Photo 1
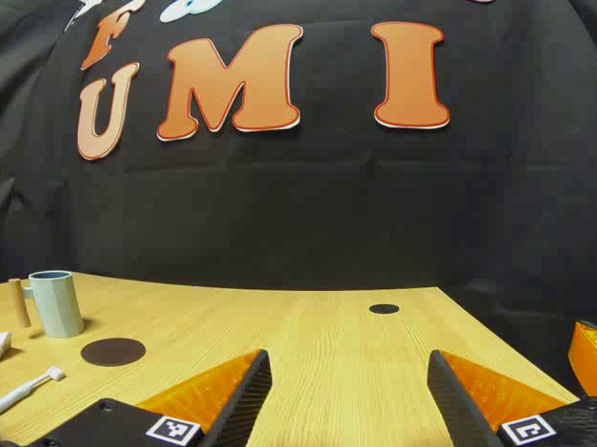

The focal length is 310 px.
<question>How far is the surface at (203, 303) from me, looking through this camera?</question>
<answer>64.7cm</answer>
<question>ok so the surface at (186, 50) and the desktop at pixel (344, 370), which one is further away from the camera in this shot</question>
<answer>the surface at (186, 50)</answer>
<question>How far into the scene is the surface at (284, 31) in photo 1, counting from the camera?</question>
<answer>66.3cm</answer>
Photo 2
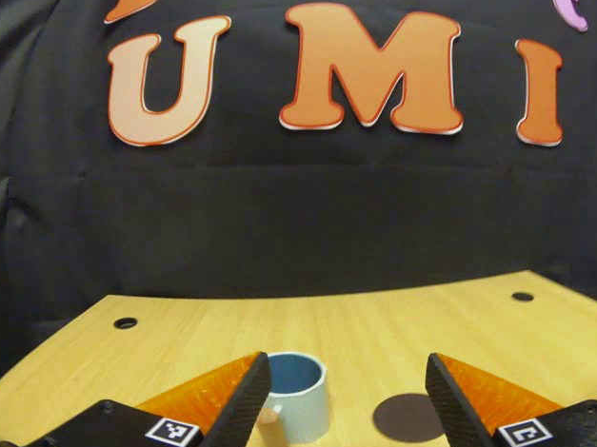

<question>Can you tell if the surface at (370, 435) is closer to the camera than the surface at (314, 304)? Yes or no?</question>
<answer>yes</answer>
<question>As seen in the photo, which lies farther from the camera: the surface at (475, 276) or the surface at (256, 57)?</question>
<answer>the surface at (475, 276)</answer>
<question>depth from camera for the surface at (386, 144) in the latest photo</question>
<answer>60.7cm</answer>
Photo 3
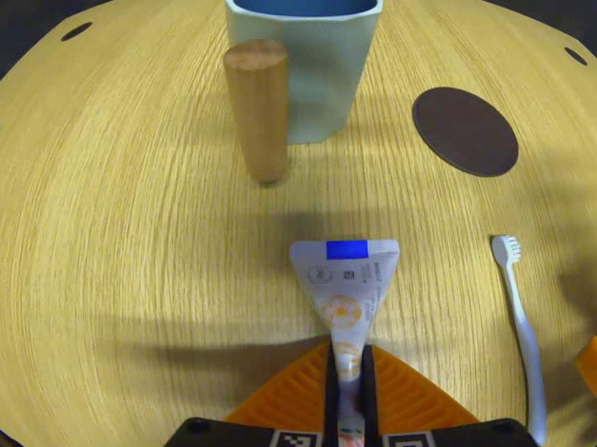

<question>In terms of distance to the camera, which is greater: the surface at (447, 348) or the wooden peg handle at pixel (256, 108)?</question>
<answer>the surface at (447, 348)</answer>
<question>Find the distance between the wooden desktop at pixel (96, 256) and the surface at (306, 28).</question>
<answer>19.8cm</answer>
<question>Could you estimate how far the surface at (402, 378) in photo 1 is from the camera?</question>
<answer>30.3cm</answer>
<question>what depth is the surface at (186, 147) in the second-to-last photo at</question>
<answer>61.7cm</answer>
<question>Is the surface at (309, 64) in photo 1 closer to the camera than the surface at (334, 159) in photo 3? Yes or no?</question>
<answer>no</answer>
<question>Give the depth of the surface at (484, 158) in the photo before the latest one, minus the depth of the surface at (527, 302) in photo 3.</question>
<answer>45.4cm</answer>
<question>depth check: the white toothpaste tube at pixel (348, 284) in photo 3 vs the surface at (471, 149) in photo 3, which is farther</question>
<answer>the surface at (471, 149) in photo 3</answer>
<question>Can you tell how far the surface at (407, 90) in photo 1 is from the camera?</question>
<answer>62.9cm</answer>
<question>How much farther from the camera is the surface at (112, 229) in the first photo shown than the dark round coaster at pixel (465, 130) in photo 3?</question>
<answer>61.4cm</answer>
